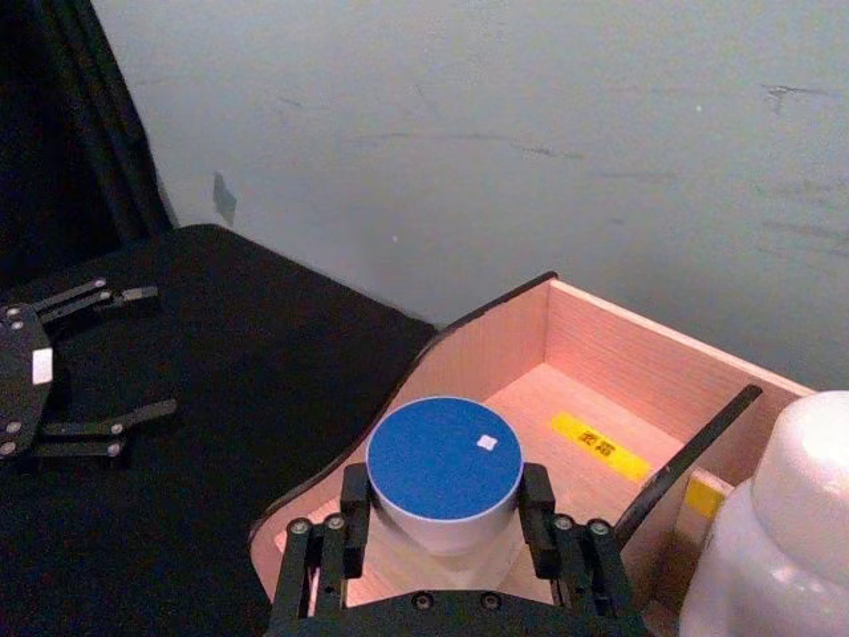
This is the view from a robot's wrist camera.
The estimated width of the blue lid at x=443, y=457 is 4.5cm.
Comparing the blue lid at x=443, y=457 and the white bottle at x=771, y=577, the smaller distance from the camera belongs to the white bottle.
